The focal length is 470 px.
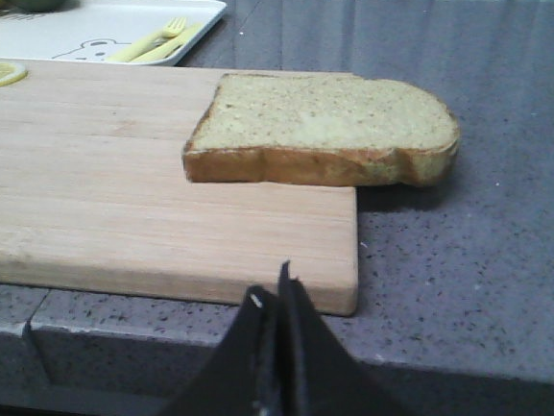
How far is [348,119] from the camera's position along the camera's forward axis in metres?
0.266

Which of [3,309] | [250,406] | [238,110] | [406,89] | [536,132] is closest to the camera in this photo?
[250,406]

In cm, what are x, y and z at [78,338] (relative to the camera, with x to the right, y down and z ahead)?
(-7.7, 5.1, 18.6)

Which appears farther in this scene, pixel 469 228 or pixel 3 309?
pixel 469 228

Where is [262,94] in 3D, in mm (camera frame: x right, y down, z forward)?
(-9, -72, 299)

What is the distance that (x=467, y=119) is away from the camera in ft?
1.130

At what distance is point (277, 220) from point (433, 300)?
0.244 ft

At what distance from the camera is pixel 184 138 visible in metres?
0.284

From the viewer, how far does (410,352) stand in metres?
0.177

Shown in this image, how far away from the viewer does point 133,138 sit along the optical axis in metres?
0.283

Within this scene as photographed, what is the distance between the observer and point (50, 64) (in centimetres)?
39.1

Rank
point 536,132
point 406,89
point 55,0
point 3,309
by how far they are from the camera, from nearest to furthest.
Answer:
point 3,309
point 406,89
point 536,132
point 55,0

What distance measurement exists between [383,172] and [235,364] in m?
0.177

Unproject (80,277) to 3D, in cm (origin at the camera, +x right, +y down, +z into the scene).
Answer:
(-8.2, 2.9, 19.7)

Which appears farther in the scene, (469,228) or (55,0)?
(55,0)

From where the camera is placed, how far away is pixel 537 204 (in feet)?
0.839

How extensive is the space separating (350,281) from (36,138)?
0.691ft

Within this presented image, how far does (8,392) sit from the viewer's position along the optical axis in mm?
206

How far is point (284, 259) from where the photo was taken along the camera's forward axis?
7.68 inches

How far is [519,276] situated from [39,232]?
0.693 feet

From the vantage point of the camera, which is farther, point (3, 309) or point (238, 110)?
point (238, 110)

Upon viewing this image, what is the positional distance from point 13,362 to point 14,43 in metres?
0.412

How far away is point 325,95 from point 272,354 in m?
0.232
